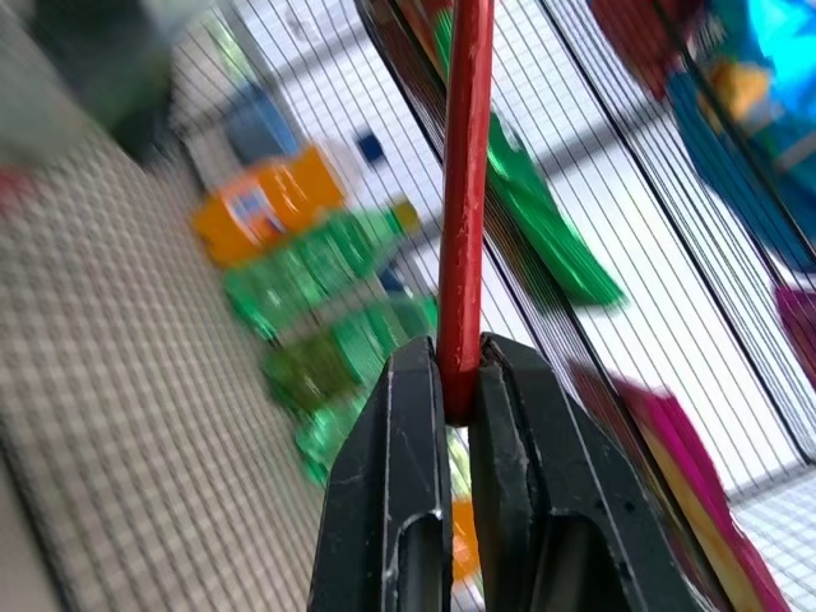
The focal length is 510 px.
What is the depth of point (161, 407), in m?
0.270
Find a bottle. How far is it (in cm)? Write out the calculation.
Location: (304, 273)
Edge pixels: (236, 312), (416, 215)
Size in the image = √((416 - 236)² + (312 - 215)²) = 204 px
True size ≈ 16.8 cm
Depth = focal length · true size / size in the image = 510 · 16.8 / 204 = 42.0 cm
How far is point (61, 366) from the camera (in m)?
0.221
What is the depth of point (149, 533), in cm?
22.1
